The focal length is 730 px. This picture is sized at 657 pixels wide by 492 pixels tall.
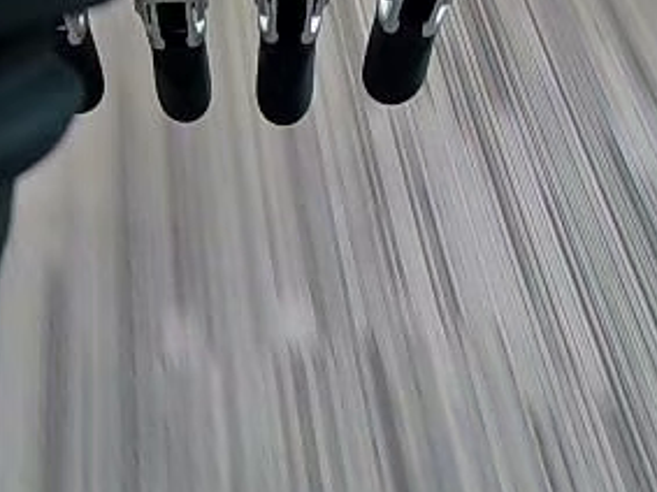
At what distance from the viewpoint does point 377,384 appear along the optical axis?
1.862 feet

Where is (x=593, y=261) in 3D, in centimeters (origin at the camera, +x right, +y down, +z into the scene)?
(21.0, 1.3, 63.0)

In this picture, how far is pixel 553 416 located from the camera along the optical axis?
0.565m

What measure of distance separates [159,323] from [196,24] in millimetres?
476

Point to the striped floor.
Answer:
[562, 384]

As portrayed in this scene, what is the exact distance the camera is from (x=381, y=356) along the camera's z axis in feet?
1.898

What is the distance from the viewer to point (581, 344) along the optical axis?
59.4 cm

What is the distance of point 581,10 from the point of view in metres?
0.761

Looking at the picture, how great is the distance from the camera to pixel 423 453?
0.545m

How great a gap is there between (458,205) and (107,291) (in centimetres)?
30.6

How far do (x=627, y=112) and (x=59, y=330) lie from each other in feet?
1.748

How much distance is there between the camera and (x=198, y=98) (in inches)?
6.08

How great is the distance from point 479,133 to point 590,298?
0.174 metres

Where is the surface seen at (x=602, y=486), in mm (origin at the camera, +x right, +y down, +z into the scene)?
(189, 169, 541)

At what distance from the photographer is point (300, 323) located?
1.928 ft
